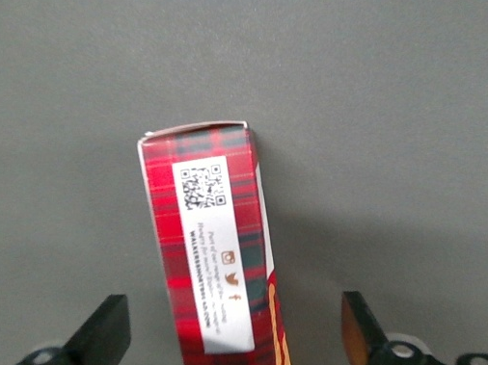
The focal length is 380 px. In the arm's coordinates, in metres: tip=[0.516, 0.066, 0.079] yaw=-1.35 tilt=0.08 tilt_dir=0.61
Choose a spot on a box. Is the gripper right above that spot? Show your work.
Box: pixel (210, 230)
Spot straight below the gripper: (232, 296)
Offset right in the picture ≈ -0.004 m
Offset up in the picture ≈ 0.035 m
Picture right, in the arm's axes = (cos(yaw), sin(yaw)) = (cos(-1.35), sin(-1.35)) = (0.219, -0.976)
Picture up, in the arm's axes = (-sin(yaw), cos(yaw)) = (0.976, 0.219)
Move = offset right · picture right + offset up · picture up = -0.004 · (0.219, -0.976) + 0.035 · (0.976, 0.219) = (0.033, 0.012) m
Goal = tip + move = (0.516, 0.066) + (0.033, 0.012) = (0.549, 0.078) m
Length of the move = √(0.033² + 0.012²) = 0.035 m
Lined up (within 0.02 m)? 0.035 ≥ 0.02, so no
